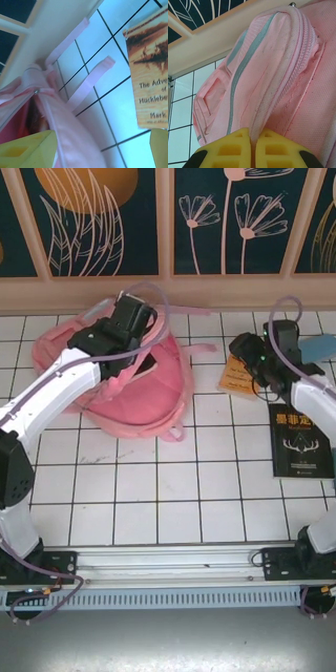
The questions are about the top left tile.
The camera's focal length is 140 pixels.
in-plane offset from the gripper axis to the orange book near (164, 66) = right 0.09 m, up 0.01 m
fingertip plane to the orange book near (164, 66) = 0.12 m
